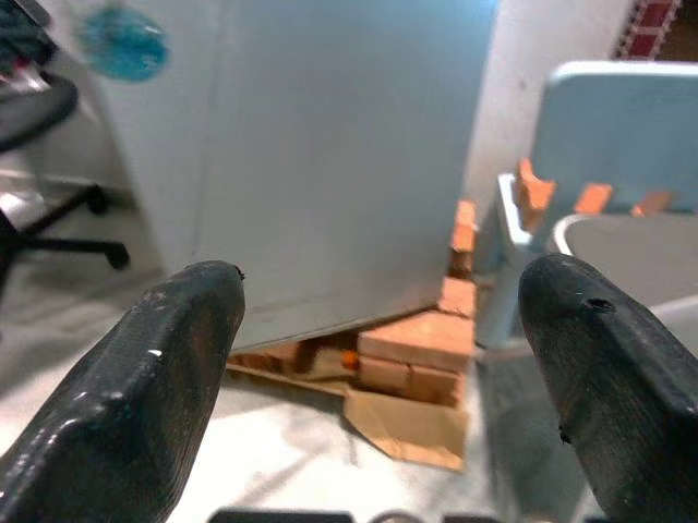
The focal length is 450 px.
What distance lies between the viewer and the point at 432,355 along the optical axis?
2.585 feet

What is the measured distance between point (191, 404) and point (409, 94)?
0.512 m

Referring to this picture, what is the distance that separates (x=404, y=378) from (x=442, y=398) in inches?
3.31

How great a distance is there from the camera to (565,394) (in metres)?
0.079

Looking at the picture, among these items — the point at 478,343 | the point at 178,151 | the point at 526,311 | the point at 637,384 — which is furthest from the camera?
the point at 478,343

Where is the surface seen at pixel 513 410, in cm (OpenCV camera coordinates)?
(31.2, 28.7, 85.8)

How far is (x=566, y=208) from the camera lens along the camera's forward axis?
725 mm

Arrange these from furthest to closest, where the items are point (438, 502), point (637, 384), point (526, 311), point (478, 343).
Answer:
point (478, 343), point (438, 502), point (526, 311), point (637, 384)

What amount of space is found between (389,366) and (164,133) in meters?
0.560

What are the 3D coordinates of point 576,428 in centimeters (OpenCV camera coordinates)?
(3.8, 2.9, 7.6)

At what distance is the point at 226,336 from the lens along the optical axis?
89 millimetres

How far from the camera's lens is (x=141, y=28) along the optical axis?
1.197 ft

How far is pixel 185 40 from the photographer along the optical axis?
1.281 ft

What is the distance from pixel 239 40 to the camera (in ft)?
1.358

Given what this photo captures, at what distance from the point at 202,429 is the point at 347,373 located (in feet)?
2.826

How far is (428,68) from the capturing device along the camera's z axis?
0.514 metres

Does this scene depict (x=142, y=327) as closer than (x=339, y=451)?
Yes

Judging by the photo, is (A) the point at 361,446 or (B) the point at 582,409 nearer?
(B) the point at 582,409

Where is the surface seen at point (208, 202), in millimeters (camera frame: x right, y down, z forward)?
(-161, -67, 500)

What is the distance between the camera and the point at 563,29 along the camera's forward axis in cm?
84.4

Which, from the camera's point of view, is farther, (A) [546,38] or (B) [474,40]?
(A) [546,38]

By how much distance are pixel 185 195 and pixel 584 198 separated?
23.35 inches

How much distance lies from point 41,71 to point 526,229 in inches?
41.62
